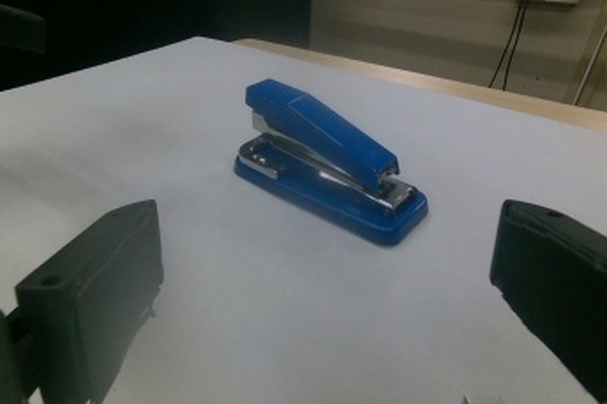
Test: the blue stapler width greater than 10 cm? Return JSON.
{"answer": false}
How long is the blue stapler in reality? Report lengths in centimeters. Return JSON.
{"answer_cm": 12.9}
